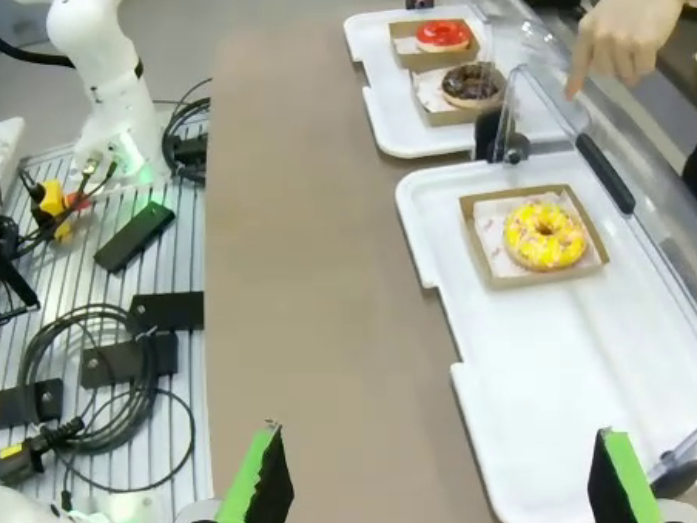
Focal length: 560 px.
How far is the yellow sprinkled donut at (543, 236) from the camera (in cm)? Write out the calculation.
Real size ≈ 9.2 cm
Edge pixels: (505, 237), (585, 237)
Size in the image = 585 − 505 = 80 px
Distance from the camera = focal length × real size ÷ size in the image = 560 × 9.2 ÷ 80 = 64.4 cm
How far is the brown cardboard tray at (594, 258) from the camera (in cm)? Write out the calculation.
Real size ≈ 15.0 cm
Edge pixels: (469, 245), (594, 226)
Size in the image = √((594 − 469)² + (245 − 226)²) = 126 px
Distance from the camera = focal length × real size ÷ size in the image = 560 × 15.0 ÷ 126 = 66.7 cm
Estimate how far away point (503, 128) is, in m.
0.66
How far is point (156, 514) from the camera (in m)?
0.58
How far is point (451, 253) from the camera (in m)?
0.64
